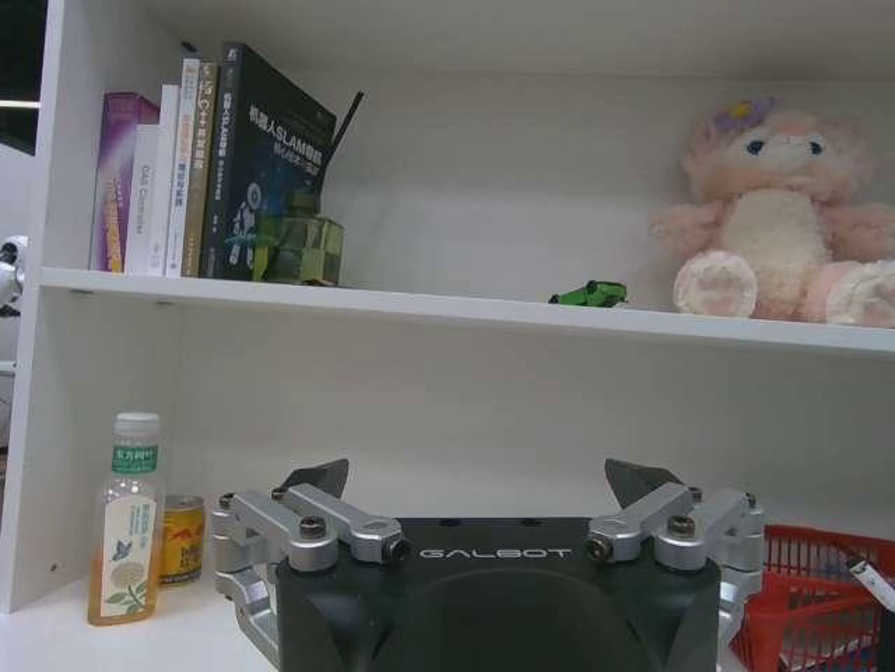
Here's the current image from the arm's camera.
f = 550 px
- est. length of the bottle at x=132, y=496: 20.6 centimeters.
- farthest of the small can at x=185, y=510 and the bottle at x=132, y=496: The small can.
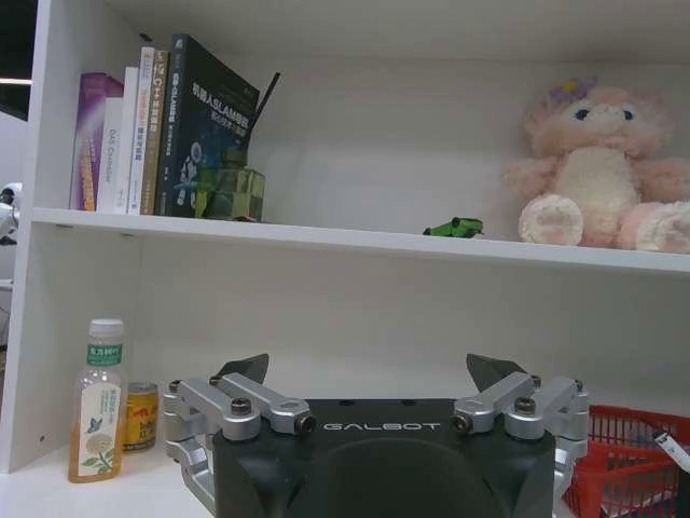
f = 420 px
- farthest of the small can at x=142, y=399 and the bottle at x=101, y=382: The small can.
